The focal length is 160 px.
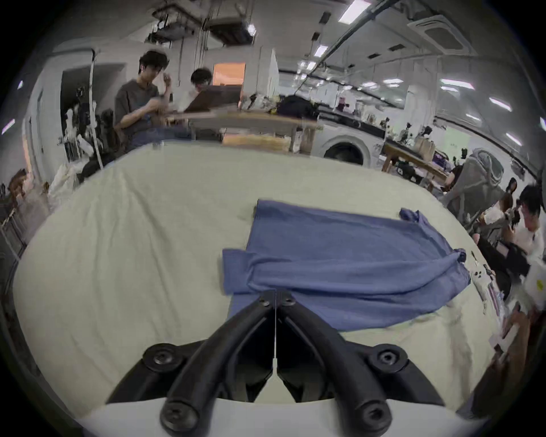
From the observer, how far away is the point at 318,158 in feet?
2.646

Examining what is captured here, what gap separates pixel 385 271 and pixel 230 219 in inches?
12.78

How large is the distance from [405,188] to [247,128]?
3.404 feet

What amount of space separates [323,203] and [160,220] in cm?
38.6

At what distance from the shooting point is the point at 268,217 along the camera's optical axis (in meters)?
0.330

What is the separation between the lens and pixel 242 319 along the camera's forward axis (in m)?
0.073

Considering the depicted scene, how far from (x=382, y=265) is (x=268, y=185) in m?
0.350

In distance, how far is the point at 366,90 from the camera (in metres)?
5.066

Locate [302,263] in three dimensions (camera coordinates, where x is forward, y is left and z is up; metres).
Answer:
(0.255, -0.048, -0.072)

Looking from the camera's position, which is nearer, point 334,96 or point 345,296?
point 345,296

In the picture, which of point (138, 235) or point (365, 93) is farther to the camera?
point (365, 93)

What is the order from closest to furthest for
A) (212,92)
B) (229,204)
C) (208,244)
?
(208,244) < (229,204) < (212,92)

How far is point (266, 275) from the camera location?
229mm

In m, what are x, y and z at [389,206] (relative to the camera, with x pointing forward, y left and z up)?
(0.480, -0.414, 0.043)

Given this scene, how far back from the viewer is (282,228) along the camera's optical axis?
0.313 metres

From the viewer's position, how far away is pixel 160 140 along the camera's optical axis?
80.8 centimetres

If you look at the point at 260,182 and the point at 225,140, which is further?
the point at 225,140

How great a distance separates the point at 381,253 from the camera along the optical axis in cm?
29.4

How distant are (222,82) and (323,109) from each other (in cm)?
547.6

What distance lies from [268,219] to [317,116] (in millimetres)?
990

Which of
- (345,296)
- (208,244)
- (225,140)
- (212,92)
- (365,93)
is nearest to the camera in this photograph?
(345,296)

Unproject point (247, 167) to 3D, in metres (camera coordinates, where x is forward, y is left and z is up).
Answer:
(0.542, 0.088, 0.179)

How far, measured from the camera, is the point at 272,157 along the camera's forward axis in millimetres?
682
